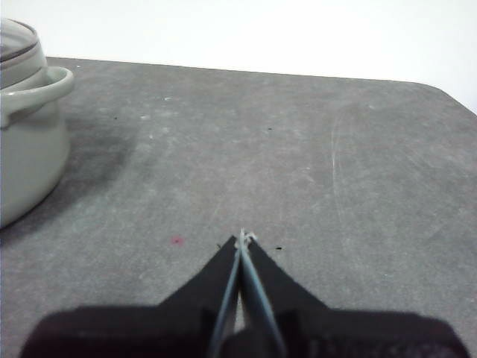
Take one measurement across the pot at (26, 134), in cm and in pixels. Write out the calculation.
Physical size: about 14.9 cm
Edge pixels: (37, 35), (37, 204)
Apparent size = 204 - 35 = 169 px
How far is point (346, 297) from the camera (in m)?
0.256
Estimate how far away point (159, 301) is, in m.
0.243
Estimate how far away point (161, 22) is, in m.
0.674
